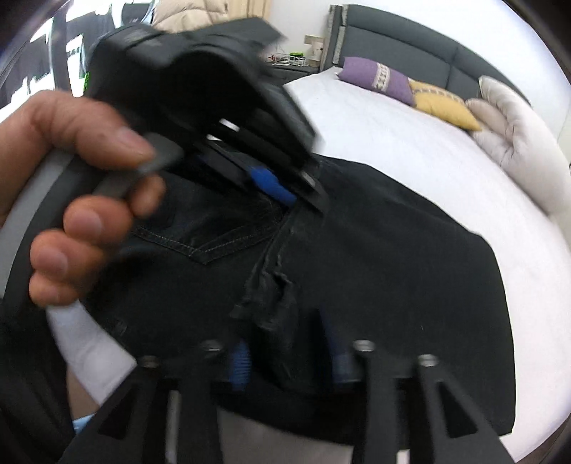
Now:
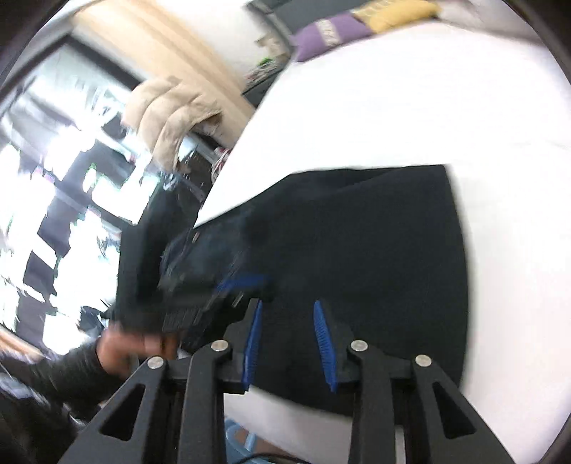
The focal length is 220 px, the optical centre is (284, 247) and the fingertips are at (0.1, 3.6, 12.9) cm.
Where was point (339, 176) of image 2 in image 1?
[414, 198]
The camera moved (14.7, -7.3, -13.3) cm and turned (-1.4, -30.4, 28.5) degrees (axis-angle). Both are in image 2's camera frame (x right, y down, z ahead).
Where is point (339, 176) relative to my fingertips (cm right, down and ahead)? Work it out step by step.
Same point in image 1: (414, 198)
Lens distortion: too large to triangulate
Estimated depth ≈ 25.0 cm
Right of the camera ≈ 6.7 cm
Down from the camera ≈ -8.6 cm
From the fingertips = (right, down, depth) - fingertips = (6.7, -8.6, 25.0) - (0.1, 3.6, 12.9) = (6.6, -12.2, 12.1) cm
Would the fingertips close on that exact spot? no
